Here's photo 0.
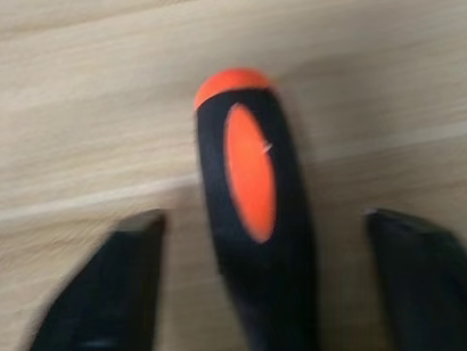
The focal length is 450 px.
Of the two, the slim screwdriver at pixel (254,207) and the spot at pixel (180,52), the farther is the spot at pixel (180,52).
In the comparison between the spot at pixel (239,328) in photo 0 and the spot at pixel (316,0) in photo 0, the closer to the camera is the spot at pixel (239,328) in photo 0.
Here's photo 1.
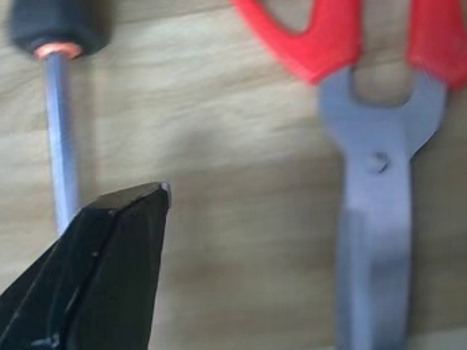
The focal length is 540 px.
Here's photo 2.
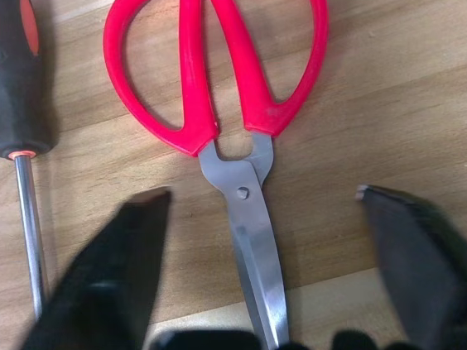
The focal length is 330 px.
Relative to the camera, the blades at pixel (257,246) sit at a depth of 4.3 in.
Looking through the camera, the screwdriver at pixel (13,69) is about 5.1 in away.
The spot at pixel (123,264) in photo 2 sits 2.7 in from the camera.
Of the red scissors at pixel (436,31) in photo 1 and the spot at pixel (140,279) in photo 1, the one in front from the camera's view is the spot at pixel (140,279) in photo 1.
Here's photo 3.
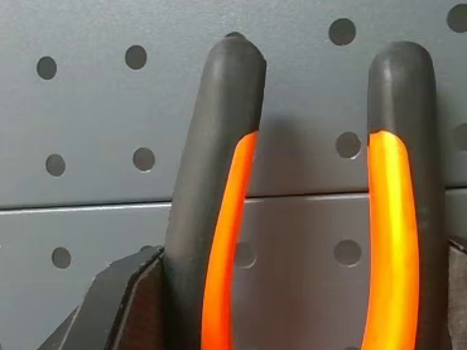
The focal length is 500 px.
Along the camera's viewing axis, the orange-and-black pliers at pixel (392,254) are 3.4 in out.
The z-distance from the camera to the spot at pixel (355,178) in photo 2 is 4.3 in.
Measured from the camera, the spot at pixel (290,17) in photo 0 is 5.7 in away.
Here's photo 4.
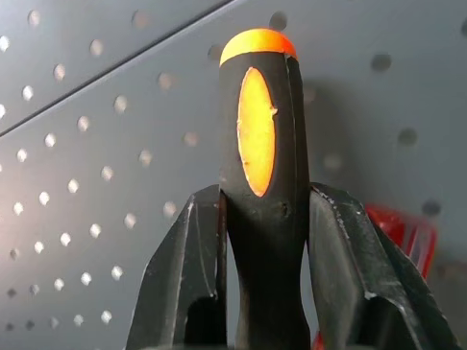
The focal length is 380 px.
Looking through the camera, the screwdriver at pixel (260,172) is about 3.5 in away.
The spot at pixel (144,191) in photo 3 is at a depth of 5.0 in.
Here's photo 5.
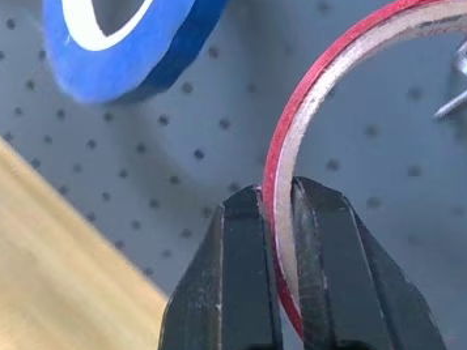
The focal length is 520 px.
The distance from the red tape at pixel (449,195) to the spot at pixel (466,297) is 2.1 in.
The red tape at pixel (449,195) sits 8.1 in from the camera.
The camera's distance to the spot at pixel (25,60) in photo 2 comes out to 5.2 in.
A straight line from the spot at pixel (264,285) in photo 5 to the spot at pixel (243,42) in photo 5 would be 6.2 in long.
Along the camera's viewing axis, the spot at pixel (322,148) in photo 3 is 4.6 in out.
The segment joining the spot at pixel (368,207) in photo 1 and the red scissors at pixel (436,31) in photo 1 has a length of 1.6 in.
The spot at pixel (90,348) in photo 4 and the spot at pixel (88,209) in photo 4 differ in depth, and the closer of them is the spot at pixel (88,209) in photo 4.
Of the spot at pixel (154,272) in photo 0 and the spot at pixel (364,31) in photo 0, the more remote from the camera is the spot at pixel (364,31) in photo 0.
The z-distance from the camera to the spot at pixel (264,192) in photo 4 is 3.5 in.
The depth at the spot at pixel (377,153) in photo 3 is 3.7 in.
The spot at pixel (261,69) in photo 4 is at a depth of 3.5 in.
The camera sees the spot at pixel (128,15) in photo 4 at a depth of 5.5 in.
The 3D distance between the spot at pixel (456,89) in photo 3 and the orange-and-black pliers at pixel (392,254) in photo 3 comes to 1.8 in.
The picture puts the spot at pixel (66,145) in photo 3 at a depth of 5.3 in.
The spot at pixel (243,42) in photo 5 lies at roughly 8.3 in from the camera.
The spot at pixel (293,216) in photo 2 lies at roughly 4.4 in from the camera.
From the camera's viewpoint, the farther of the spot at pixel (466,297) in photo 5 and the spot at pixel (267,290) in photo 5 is the spot at pixel (466,297) in photo 5.
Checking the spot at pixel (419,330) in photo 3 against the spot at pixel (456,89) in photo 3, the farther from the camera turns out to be the spot at pixel (456,89) in photo 3.
